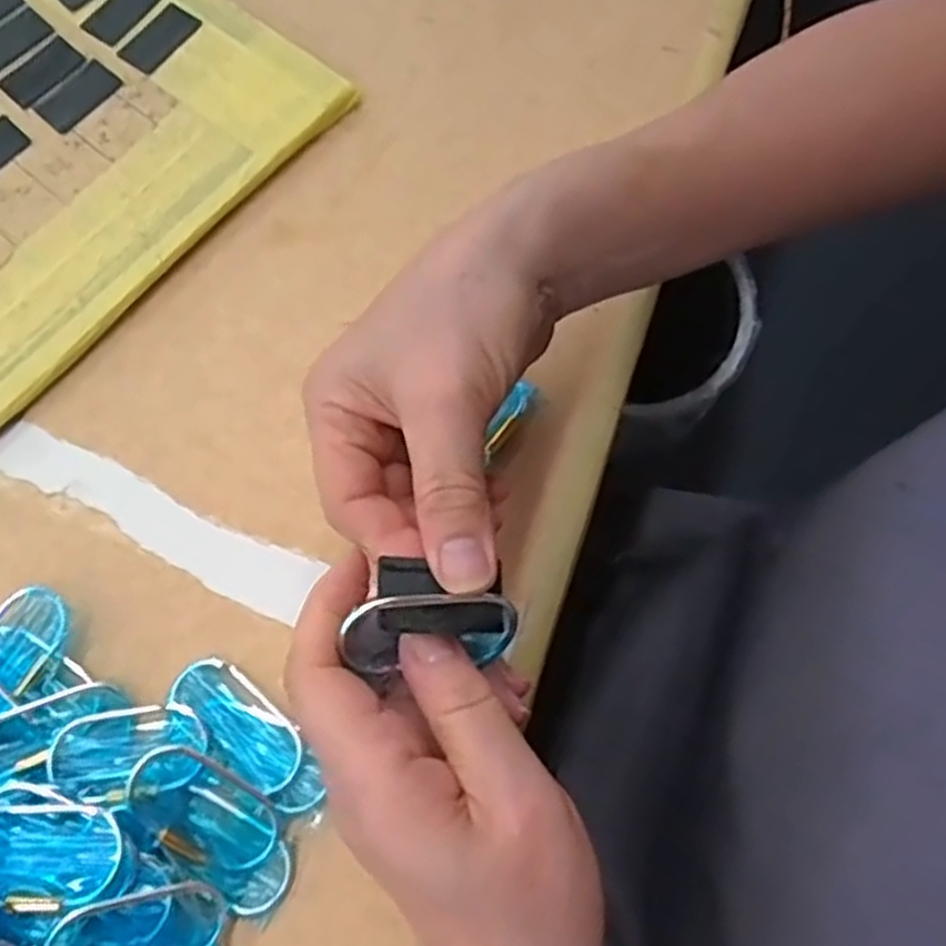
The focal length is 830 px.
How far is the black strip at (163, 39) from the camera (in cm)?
43.5
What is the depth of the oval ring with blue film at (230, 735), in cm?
31.8
